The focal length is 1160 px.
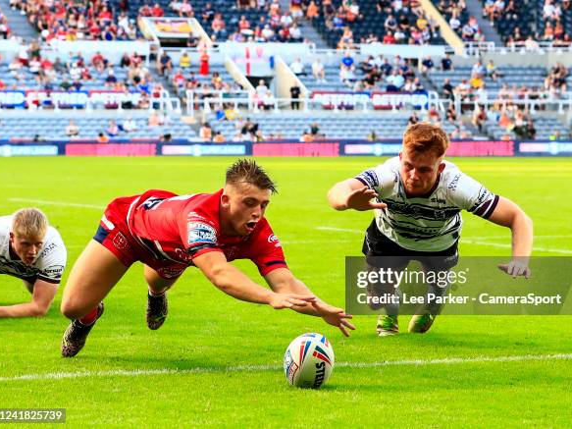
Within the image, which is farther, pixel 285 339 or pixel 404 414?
pixel 285 339

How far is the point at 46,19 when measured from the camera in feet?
194

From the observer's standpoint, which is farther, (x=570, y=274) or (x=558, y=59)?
(x=558, y=59)

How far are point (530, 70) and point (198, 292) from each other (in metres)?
55.6

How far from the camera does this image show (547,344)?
9748 millimetres

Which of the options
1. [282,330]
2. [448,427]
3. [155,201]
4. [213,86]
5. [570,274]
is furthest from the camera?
[213,86]

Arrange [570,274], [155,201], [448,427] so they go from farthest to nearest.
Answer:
[570,274]
[155,201]
[448,427]

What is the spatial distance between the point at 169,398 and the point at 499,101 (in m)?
54.2

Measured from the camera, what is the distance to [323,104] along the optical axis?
5865 centimetres

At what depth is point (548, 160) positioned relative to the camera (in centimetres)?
4914

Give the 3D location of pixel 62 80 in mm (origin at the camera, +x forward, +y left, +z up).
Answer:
(55175, 10623, 6383)

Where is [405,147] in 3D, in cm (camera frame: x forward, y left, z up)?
(861, -89, 50)

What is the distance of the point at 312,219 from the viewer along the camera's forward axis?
21576 mm

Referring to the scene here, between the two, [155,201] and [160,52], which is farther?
[160,52]

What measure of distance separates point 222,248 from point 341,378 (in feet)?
4.12

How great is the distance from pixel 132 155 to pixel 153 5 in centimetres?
1473

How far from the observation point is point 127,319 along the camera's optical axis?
35.9ft

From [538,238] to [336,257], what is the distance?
12.4 feet

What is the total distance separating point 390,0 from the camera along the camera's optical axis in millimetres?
69534

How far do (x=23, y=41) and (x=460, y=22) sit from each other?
86.6 ft

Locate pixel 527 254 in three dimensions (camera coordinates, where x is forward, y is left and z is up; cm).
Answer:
(823, -171, -29)

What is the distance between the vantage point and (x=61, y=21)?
2341 inches

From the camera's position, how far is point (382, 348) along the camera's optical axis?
949 cm
